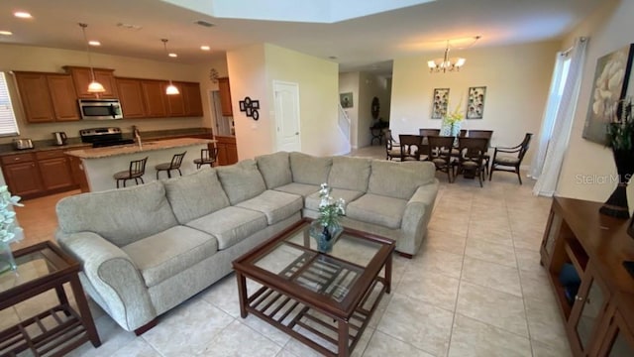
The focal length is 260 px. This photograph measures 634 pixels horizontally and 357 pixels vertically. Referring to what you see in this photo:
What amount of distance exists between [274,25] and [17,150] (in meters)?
5.17

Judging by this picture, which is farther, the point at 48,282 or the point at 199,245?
the point at 199,245

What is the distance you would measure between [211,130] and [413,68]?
231 inches

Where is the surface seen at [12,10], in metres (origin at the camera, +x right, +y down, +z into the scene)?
(-3.63, -2.00, 3.12)

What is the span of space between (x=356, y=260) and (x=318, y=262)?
0.69 meters

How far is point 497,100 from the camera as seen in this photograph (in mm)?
6082

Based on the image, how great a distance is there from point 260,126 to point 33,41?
4.10 meters

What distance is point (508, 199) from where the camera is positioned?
4191 millimetres

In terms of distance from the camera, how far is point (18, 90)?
15.6 ft

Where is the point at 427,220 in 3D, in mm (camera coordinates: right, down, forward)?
(1170, 446, 2777)

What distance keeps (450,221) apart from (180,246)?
10.3 feet

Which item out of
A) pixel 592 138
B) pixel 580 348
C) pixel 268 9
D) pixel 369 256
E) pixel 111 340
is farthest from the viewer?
pixel 268 9

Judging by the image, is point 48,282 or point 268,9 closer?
point 48,282

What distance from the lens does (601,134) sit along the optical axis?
2.82m

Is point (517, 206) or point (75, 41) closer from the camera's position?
point (517, 206)

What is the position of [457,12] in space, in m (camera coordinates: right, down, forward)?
(1.90, -2.24, 3.54)

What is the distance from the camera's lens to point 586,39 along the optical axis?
3.79 m

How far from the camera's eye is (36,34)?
4.17 m

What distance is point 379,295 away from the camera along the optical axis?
1996 millimetres

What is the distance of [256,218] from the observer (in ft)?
8.44

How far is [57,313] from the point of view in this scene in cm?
196

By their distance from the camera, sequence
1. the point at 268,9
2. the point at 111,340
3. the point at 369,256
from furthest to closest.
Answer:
1. the point at 268,9
2. the point at 369,256
3. the point at 111,340

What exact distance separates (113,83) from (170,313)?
6021 millimetres
